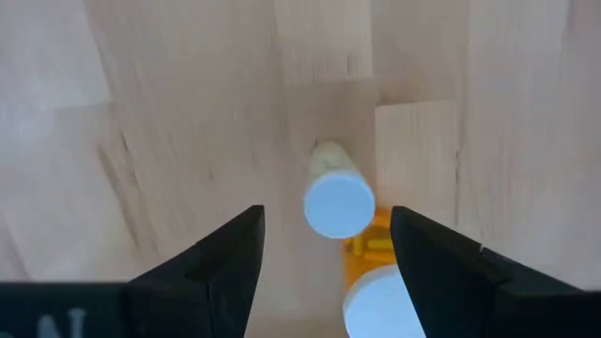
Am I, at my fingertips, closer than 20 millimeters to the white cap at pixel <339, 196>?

yep

